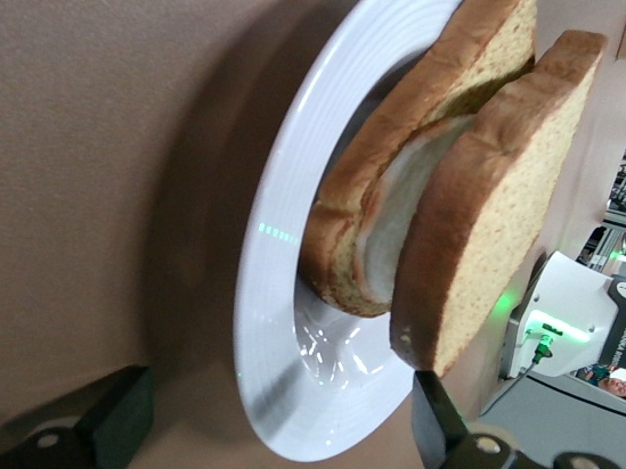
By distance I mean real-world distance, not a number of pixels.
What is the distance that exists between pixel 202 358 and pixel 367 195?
0.287 ft

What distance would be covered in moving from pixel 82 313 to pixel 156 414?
0.056 metres

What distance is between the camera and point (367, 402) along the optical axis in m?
0.220

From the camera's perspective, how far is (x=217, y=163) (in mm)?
145

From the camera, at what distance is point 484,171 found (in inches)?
5.26

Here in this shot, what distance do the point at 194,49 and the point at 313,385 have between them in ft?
0.427

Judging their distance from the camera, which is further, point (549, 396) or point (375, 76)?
point (549, 396)

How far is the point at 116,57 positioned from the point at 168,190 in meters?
0.040

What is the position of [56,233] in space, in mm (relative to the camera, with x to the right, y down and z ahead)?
(-66, 0, 112)

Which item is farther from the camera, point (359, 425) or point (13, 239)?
point (359, 425)

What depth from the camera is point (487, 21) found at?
155 mm

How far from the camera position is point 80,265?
120 millimetres

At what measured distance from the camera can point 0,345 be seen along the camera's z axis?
11.1 cm

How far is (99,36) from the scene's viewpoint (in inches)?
4.14

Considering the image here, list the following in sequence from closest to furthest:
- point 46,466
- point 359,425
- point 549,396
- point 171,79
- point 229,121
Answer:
point 46,466 → point 171,79 → point 229,121 → point 359,425 → point 549,396

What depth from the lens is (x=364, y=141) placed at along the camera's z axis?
160mm

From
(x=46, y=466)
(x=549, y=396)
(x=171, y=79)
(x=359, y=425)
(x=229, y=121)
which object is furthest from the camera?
(x=549, y=396)

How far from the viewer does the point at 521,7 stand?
0.514 ft

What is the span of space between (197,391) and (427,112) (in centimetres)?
13.6

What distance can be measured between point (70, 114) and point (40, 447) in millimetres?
80

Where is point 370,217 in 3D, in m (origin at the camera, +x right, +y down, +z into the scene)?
(0.021, -0.006, 0.162)

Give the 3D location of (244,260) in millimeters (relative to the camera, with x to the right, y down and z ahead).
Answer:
(-18, 7, 115)
